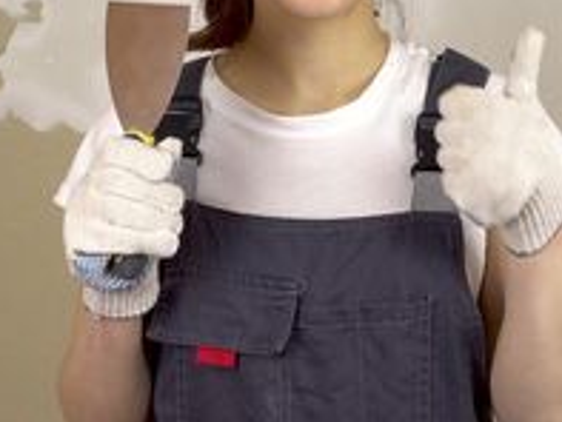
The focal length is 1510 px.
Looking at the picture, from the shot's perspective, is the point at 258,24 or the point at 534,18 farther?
the point at 534,18

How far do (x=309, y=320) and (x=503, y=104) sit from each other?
9.6 inches

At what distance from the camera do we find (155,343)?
1312mm

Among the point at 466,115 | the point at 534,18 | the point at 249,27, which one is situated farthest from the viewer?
the point at 534,18

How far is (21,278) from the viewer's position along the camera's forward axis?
199cm

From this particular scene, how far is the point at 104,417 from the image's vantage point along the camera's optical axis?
1296 mm

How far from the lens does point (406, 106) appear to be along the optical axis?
1.30 meters

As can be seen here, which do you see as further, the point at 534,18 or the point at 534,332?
the point at 534,18

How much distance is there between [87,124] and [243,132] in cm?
69

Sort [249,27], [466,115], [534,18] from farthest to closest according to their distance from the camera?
[534,18], [249,27], [466,115]

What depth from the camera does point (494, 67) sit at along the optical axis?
5.94 ft

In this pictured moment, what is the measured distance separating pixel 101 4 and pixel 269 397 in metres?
0.84

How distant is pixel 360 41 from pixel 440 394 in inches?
12.3

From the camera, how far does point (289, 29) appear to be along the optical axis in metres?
1.30

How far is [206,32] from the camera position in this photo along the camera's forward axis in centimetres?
138

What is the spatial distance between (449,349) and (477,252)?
0.10 meters

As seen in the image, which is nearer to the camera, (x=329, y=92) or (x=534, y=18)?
(x=329, y=92)

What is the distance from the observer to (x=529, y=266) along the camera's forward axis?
119cm

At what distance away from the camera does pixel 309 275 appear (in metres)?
1.24

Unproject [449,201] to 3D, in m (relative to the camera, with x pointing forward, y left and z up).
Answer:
(1.23, -0.14, 0.01)

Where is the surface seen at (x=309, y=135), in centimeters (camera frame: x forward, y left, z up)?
(128, -2, 6)

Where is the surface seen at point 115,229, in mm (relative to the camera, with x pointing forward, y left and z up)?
(1125, 121, -13)

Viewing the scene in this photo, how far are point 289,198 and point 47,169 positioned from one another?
76 centimetres
